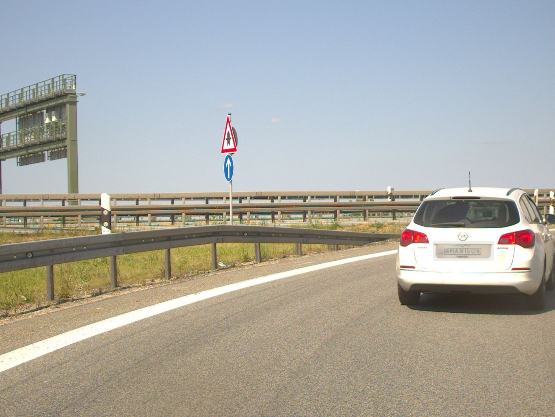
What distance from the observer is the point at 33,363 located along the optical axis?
9327 mm

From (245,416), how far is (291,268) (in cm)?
1151

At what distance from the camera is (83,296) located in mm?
14489

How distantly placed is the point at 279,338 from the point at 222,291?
162 inches

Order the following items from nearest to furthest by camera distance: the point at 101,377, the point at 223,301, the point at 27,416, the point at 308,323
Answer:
the point at 27,416 → the point at 101,377 → the point at 308,323 → the point at 223,301

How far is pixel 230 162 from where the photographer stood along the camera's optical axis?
32464 millimetres

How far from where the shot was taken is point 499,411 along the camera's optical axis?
26.5ft

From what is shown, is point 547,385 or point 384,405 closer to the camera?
point 384,405

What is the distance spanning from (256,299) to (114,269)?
4829 millimetres

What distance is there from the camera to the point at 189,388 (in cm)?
856

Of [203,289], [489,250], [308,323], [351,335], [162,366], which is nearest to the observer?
[162,366]

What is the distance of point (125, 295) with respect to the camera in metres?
14.5

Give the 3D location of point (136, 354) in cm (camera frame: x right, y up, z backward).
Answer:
(-120, -123, -1010)

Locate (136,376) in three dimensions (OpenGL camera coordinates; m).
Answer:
(-1.08, -1.27, -9.04)

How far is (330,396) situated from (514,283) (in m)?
5.24

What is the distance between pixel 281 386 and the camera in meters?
8.77

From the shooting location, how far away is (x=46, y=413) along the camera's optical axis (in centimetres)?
753

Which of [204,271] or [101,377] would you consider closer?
[101,377]

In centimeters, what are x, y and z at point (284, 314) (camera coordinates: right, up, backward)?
(9, -119, -1345)

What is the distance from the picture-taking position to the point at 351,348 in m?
10.8

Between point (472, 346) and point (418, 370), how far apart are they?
162cm

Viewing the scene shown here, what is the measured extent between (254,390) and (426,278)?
521 centimetres

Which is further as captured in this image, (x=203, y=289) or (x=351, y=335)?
(x=203, y=289)
